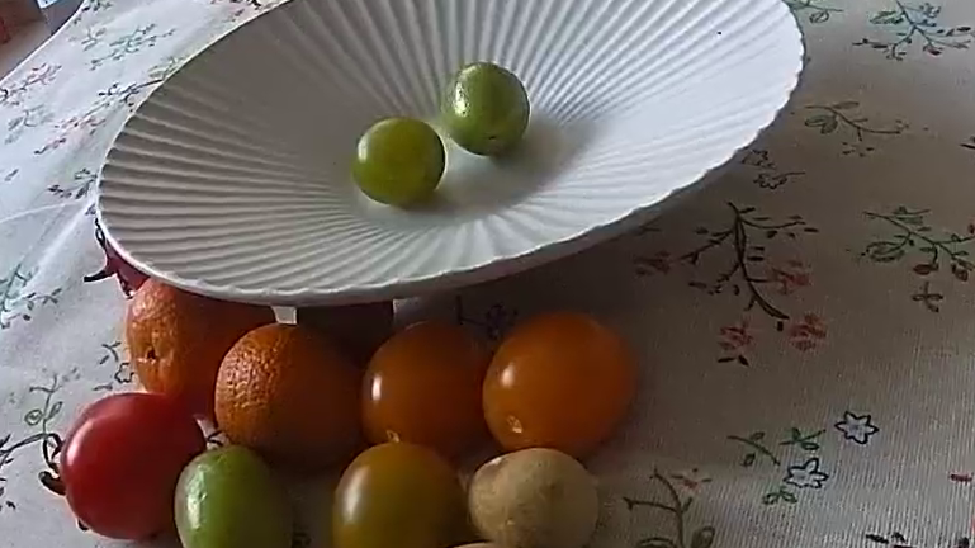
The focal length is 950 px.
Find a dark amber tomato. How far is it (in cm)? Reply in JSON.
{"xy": [559, 381], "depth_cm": 19.5}
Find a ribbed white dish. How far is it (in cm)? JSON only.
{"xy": [651, 60], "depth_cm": 28.2}
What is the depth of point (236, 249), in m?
0.232
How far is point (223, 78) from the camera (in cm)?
29.6
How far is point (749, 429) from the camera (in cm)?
20.9
